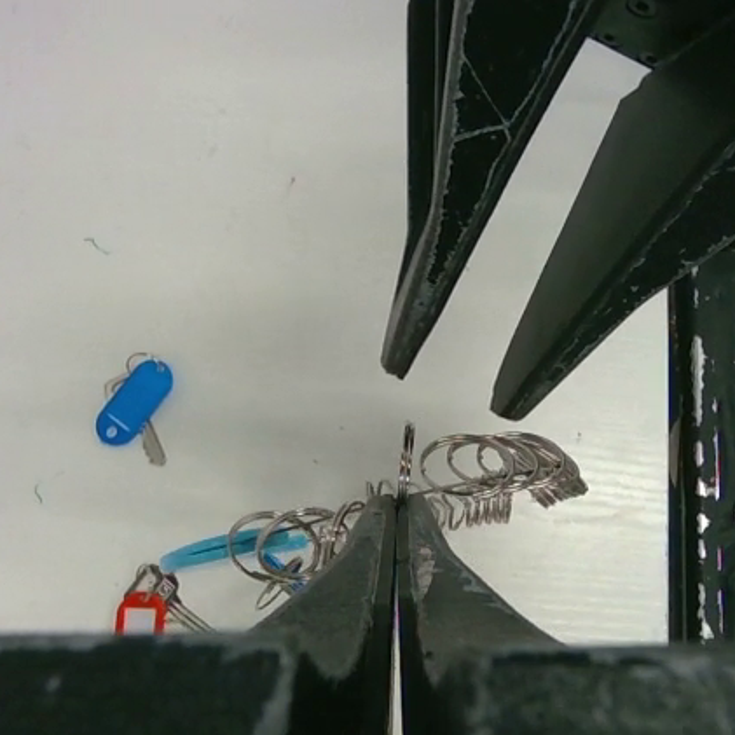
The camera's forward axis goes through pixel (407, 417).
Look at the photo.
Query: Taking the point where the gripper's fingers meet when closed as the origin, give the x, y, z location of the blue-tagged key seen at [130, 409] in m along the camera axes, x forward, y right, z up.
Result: (0.186, -0.134, 0.023)
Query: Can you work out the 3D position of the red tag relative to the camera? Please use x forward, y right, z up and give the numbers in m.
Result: (0.311, -0.122, -0.089)
